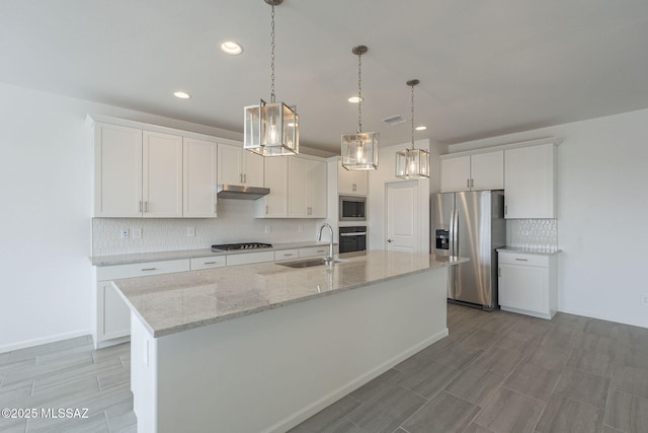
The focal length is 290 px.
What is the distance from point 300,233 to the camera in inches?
201

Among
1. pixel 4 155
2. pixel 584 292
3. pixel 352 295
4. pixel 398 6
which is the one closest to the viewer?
pixel 398 6

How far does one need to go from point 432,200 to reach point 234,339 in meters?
3.98

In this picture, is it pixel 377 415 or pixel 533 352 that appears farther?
pixel 533 352

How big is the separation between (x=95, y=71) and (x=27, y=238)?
1.85m

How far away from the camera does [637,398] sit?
2135 mm

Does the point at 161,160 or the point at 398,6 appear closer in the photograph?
the point at 398,6

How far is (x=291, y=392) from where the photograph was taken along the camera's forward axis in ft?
6.06

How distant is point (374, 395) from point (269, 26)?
8.87 ft

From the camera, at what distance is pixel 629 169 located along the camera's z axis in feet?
11.8

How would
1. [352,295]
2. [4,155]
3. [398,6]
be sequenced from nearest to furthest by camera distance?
[398,6] < [352,295] < [4,155]

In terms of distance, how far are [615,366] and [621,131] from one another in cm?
284

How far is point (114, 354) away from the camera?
281 cm

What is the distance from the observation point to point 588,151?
3.86m

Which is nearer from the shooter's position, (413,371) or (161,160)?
(413,371)

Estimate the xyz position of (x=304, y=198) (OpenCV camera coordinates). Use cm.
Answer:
(-33, -30, 482)

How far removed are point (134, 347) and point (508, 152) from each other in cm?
490

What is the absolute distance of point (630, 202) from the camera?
359 centimetres

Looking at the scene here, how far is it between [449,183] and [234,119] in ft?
11.5

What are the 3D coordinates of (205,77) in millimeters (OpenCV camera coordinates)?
(-1088, -1269, 2674)

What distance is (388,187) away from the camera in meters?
5.40

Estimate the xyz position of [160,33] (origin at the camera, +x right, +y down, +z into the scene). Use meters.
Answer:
(-1.14, -1.27, 2.04)

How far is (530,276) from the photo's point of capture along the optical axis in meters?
3.91
